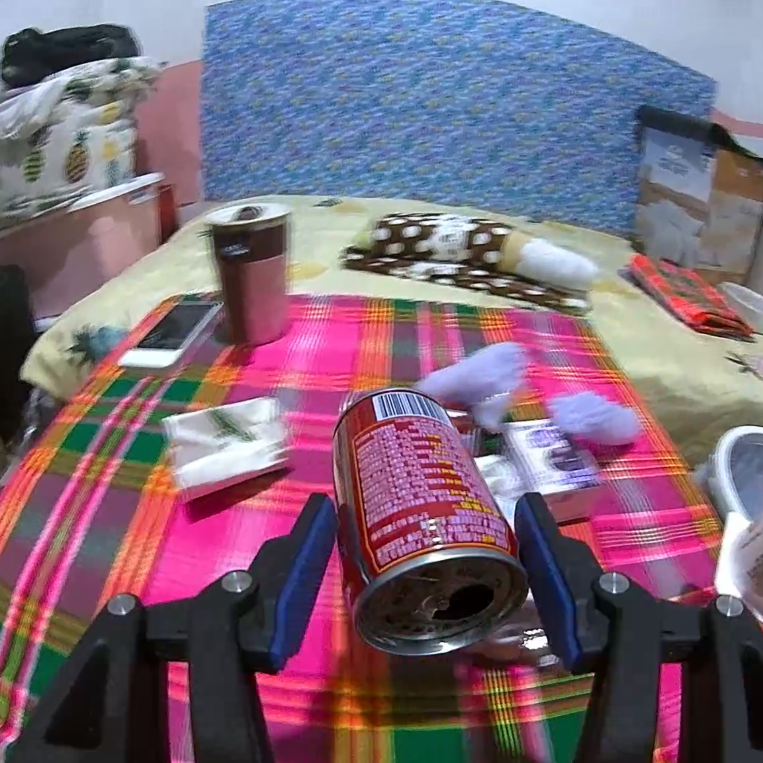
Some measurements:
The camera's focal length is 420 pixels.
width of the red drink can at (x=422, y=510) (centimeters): 4.1
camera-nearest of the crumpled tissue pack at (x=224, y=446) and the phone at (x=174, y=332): crumpled tissue pack
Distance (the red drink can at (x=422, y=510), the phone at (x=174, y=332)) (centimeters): 41.1
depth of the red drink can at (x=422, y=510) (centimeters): 9.3
